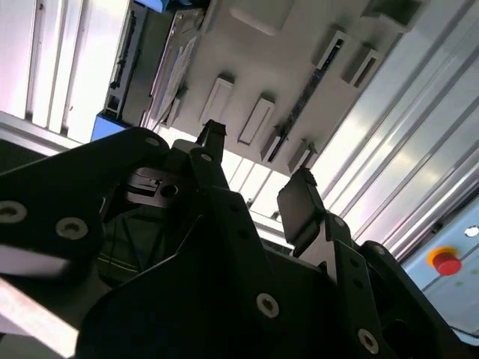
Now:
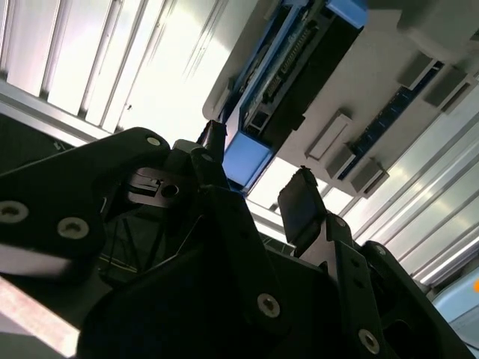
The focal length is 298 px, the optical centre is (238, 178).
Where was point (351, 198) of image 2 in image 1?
hidden
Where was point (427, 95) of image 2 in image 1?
[344, 73]
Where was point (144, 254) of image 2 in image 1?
[145, 255]
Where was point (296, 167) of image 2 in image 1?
[234, 154]
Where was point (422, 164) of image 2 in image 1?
[357, 142]
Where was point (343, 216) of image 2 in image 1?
hidden
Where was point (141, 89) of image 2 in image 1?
[77, 90]
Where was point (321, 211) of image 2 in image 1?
on the gripper
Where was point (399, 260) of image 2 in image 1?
[354, 240]
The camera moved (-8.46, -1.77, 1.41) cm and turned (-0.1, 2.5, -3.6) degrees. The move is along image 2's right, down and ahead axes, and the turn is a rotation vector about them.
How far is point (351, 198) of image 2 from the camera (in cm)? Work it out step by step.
Match in image 1: hidden, so can't triangulate
Estimated depth ~ 35.9 cm
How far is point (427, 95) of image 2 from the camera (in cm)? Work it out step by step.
Match in image 1: (344, 73)
Lens distortion: small
With the camera's turn undone = (344, 73) rotated by (0.1, -2.5, 3.6) degrees = (336, 80)
Shift in x = 336 - 427 = -91 px
Pixels from centre = 336 - 238 = 98 px
Depth = (focal length * move right - pixels from centre * move ahead) / shift = (298 * (-8.46) - 98 * 1.41) / (-91) = (-2521.08 - 138.18) / (-91) = -2659.26 / (-91) = 29.2 cm
